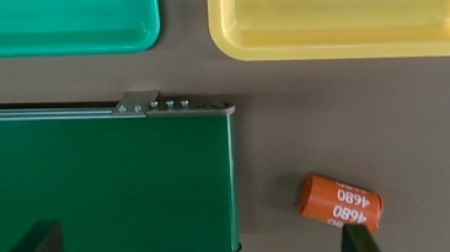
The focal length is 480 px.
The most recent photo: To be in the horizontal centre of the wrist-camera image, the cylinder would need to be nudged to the left.
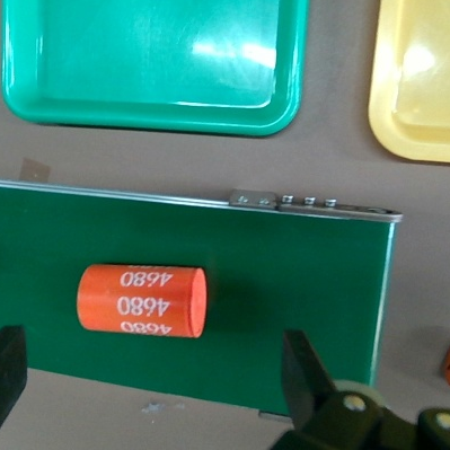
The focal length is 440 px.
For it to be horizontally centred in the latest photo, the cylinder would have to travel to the right.
